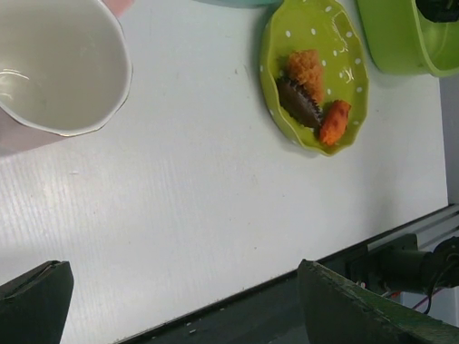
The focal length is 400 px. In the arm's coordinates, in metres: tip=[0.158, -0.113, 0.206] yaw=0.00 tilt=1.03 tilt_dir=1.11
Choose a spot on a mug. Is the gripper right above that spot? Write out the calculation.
Mug: pixel (46, 70)
Spot straight below the gripper: (37, 245)
Offset right in the picture ≈ -0.004 m
Offset up in the picture ≈ 0.125 m
Picture right, in the arm's axes = (cos(yaw), sin(yaw)) = (cos(0.00), sin(0.00)) = (1.000, 0.000)
Picture up, in the arm's axes = (-sin(yaw), cos(yaw)) = (0.000, 1.000)
Move = offset right × picture right + offset up × picture up = -0.004 × (1.000, 0.000) + 0.125 × (0.000, 1.000) = (-0.004, 0.125) m
New position = tip + move = (0.158, -0.113) + (-0.004, 0.125) = (0.154, 0.012) m
Length of the move = √((-0.004)² + 0.125²) = 0.125 m
Lined up (within 0.02 m)? 0.125 ≥ 0.02, so no
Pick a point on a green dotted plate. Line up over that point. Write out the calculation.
Green dotted plate: pixel (307, 24)
Spot straight below the gripper: (37, 245)
Offset right in the picture ≈ 0.310 m
Offset up in the picture ≈ 0.256 m
Picture right, in the arm's axes = (cos(yaw), sin(yaw)) = (cos(0.00), sin(0.00)) = (1.000, 0.000)
Picture up, in the arm's axes = (-sin(yaw), cos(yaw)) = (0.000, 1.000)
Move = offset right × picture right + offset up × picture up = 0.310 × (1.000, 0.000) + 0.256 × (0.000, 1.000) = (0.310, 0.256) m
New position = tip + move = (0.158, -0.113) + (0.310, 0.256) = (0.468, 0.143) m
Length of the move = √(0.310² + 0.256²) = 0.402 m
Lined up before moving (within 0.02 m)? 0.402 ≥ 0.02, so no
